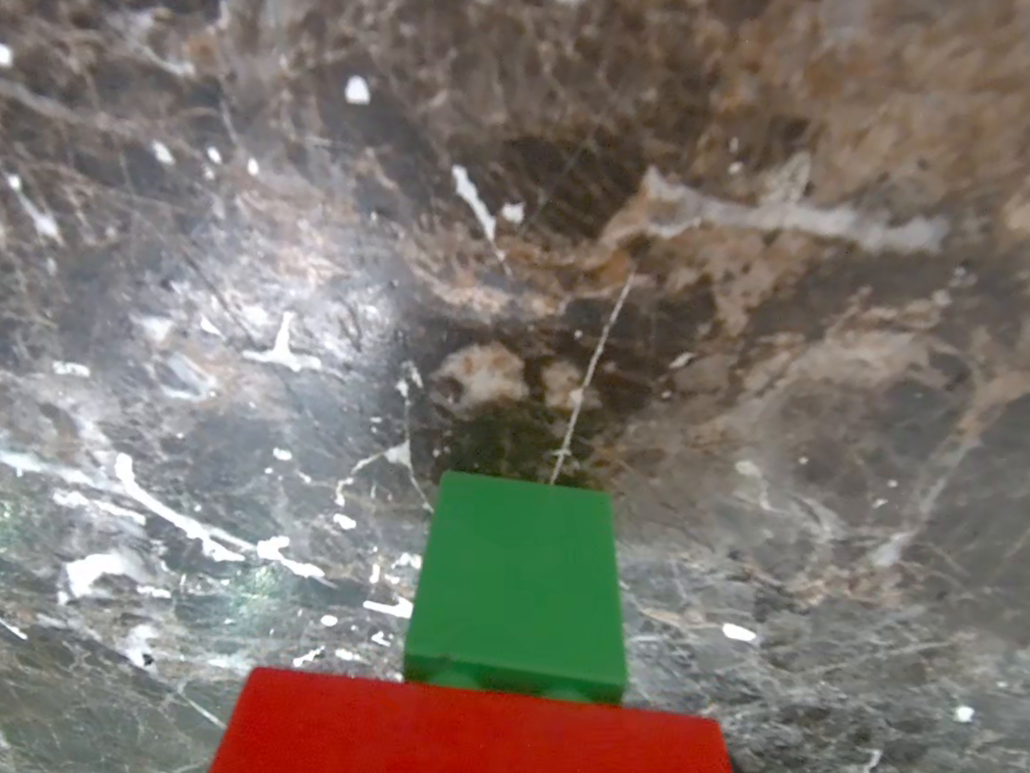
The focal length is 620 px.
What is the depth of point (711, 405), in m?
0.105
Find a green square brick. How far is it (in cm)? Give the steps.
Location: (514, 625)
Edge pixels: (421, 575), (619, 598)
Size in pixels = sqrt((619 - 421)**2 + (598 - 575)**2) = 199 px
Real size ~ 3.1 cm
Depth = focal length * real size / size in pixels = 620 * 3.1 / 199 = 9.7 cm
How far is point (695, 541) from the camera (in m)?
0.121
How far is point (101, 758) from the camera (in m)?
0.198
